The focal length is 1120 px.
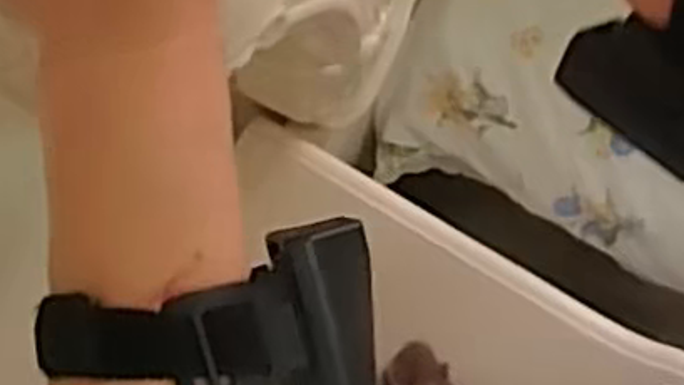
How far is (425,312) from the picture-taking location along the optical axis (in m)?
0.824

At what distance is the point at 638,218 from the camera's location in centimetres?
89.6

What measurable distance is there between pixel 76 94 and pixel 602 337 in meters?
0.555

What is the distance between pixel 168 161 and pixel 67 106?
0.033m

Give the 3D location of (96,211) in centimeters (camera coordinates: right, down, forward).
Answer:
(-7.0, 0.6, 32.2)

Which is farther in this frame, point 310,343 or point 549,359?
point 549,359

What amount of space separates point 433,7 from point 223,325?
2.076 feet

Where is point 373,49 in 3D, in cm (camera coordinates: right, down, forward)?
(2.1, -9.6, 76.3)

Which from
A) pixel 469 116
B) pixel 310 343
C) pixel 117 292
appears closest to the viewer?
pixel 117 292

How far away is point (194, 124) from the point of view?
0.326 meters

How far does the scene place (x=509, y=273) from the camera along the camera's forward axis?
810 mm

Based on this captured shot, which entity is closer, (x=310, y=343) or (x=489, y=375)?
(x=310, y=343)

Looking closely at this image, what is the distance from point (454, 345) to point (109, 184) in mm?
529

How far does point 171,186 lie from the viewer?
32.3 cm

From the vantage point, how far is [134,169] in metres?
0.323

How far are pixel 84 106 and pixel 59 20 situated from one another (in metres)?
0.025

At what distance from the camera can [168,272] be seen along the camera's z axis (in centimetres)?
31.8

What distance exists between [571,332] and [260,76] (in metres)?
0.286

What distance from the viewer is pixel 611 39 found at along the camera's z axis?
1.398 feet

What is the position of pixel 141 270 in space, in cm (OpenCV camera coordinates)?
(-5.7, 2.2, 31.7)

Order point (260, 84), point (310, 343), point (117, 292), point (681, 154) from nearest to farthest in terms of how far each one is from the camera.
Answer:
point (117, 292) → point (310, 343) → point (681, 154) → point (260, 84)

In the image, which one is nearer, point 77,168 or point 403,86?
point 77,168

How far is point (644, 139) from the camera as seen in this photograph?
0.426m
